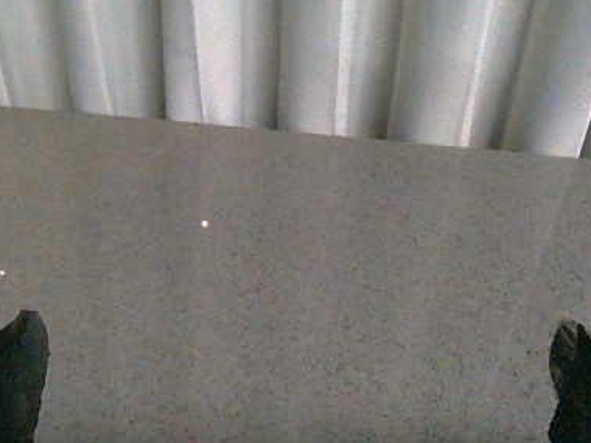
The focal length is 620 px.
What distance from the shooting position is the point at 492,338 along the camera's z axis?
0.460 m

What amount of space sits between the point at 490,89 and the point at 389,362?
388 mm

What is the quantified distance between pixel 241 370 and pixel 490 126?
45.5 centimetres

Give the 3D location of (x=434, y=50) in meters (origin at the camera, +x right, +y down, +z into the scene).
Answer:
(0.142, -0.176, 0.647)

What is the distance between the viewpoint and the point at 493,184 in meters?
0.662

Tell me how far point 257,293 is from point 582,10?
16.53 inches

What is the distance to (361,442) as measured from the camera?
375 mm

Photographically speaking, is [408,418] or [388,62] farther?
[388,62]

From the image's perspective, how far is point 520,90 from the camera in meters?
0.696

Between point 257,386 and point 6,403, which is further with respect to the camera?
point 257,386

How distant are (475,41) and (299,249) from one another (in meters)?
0.292

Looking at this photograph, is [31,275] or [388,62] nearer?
[31,275]

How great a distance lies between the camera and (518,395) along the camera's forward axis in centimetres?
41.6

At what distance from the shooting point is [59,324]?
440 millimetres

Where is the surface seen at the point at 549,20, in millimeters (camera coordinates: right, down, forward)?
(253, -201, 638)

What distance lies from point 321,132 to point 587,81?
0.278 meters

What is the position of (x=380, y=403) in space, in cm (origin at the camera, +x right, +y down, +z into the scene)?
(5.3, 11.5, 40.2)

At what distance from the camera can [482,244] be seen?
561 millimetres

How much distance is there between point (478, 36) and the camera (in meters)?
0.639

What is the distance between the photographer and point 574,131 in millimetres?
691

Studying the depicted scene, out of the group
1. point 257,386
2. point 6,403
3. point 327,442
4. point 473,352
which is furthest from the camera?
point 473,352

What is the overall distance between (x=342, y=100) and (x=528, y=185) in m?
0.214

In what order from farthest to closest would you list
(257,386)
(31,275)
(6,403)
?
(31,275) > (257,386) > (6,403)
